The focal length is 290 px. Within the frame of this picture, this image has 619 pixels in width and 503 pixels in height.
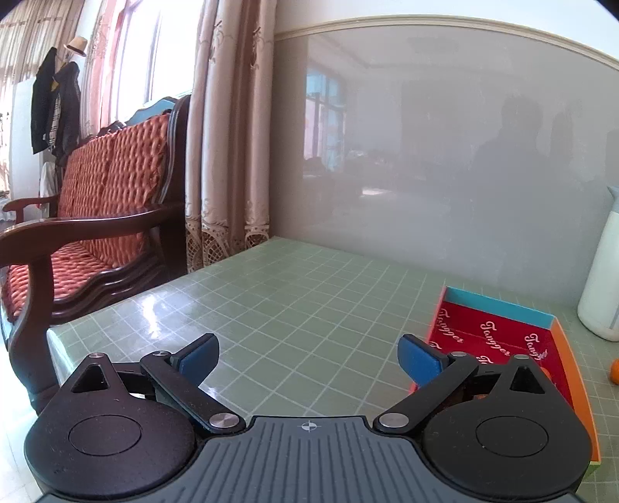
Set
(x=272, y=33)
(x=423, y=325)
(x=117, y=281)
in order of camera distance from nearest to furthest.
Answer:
(x=423, y=325), (x=272, y=33), (x=117, y=281)

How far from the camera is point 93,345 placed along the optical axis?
249 mm

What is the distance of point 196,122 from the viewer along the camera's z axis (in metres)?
0.559

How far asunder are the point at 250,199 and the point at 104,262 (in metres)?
0.658

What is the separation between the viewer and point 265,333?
0.317m

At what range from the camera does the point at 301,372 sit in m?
0.263

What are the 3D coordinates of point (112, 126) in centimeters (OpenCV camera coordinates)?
(-88.7, -63.2, 96.7)

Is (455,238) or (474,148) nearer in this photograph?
(474,148)

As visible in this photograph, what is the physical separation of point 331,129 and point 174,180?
1.390 ft

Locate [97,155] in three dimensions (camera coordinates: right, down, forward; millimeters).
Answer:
(-930, -491, 951)

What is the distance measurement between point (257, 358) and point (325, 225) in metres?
0.426

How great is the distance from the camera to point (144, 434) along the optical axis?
0.049 m

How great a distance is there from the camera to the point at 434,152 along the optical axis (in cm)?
48.4

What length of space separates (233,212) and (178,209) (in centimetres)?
15.7

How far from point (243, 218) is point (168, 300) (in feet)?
1.180

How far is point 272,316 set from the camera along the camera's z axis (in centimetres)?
35.3

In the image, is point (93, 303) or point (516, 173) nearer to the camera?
point (516, 173)

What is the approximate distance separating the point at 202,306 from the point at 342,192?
388 mm

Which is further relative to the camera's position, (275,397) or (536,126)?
(536,126)

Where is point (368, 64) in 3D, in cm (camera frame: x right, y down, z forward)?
(12.5, -42.6, 49.1)

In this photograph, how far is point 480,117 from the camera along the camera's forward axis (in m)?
0.415

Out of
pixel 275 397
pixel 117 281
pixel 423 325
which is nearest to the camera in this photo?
pixel 275 397

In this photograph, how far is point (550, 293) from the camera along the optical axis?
415 millimetres
